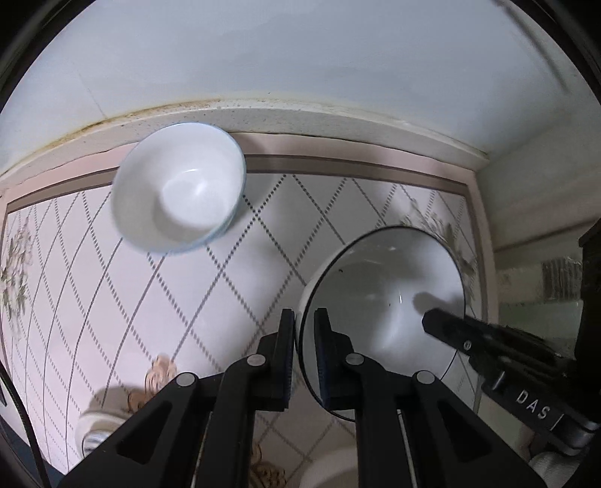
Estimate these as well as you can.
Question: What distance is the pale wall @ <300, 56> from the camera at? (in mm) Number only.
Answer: 151

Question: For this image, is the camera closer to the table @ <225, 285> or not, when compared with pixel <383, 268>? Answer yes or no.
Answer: no

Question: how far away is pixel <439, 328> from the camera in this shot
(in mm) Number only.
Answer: 118

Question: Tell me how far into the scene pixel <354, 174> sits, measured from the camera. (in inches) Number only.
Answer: 10.1

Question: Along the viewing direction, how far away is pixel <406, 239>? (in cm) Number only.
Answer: 12.9

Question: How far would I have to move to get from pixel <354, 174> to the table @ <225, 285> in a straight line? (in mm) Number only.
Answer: 188

